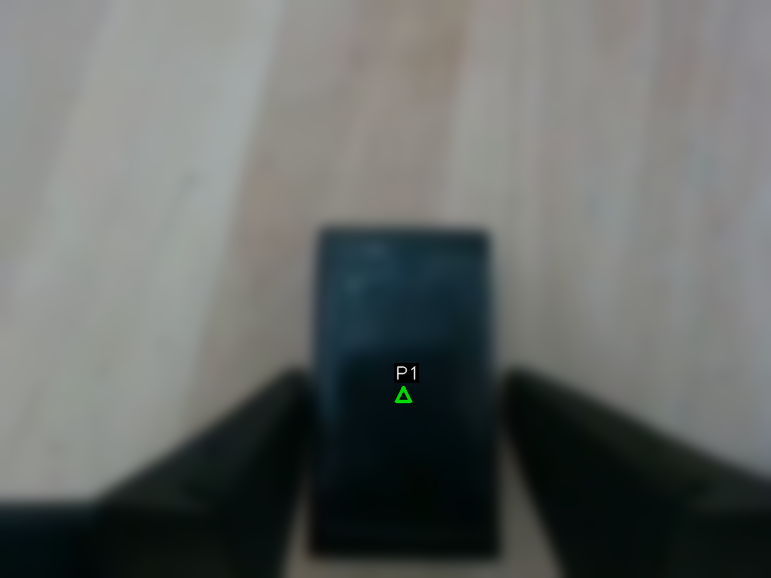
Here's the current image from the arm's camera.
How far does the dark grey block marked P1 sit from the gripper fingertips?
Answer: 16 mm.
